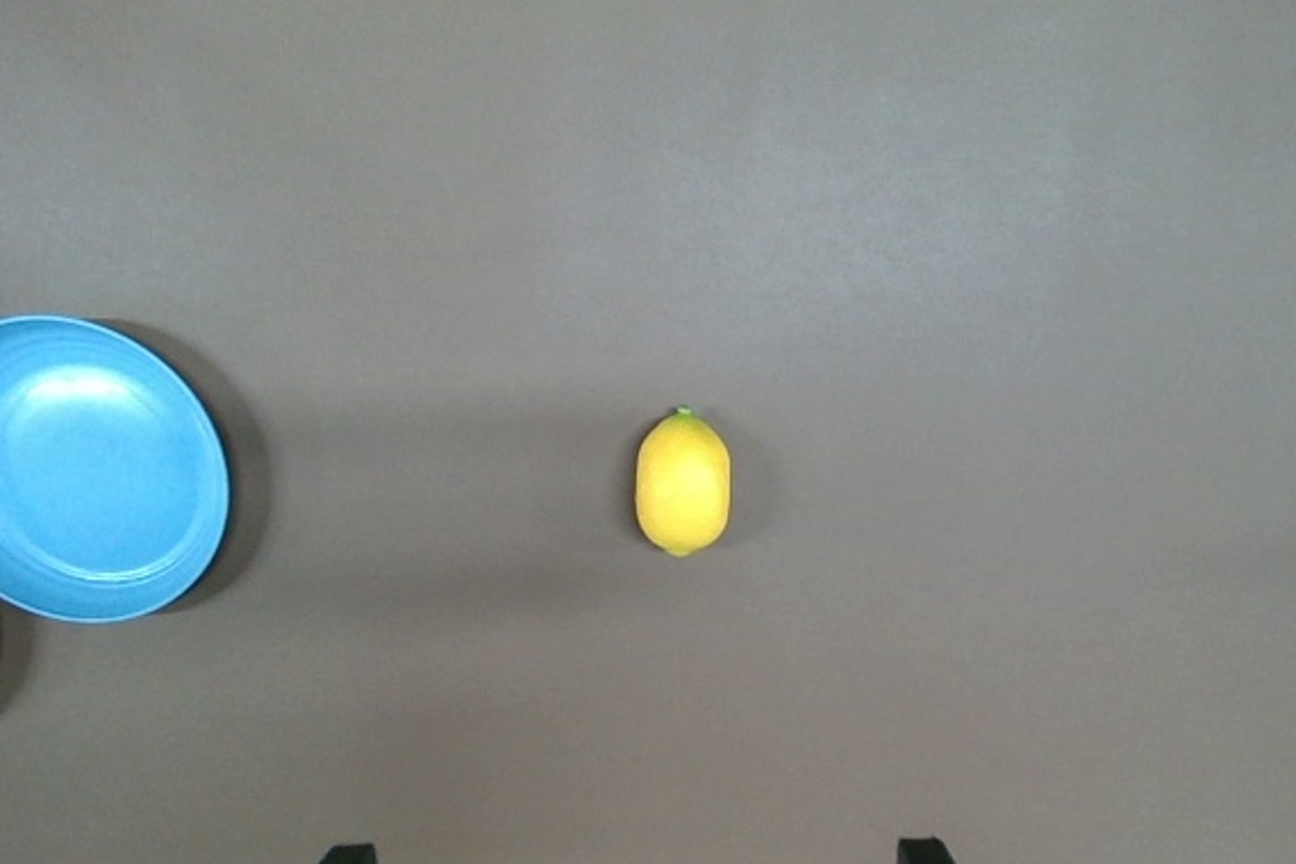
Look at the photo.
Length of the yellow lemon at [680, 455] (longest side)? 92 mm.
How wide does the hand have to open to take the yellow lemon at [680, 455]? 55 mm.
how far apart the blue plate at [94, 455] and the yellow lemon at [680, 455] 384 mm.
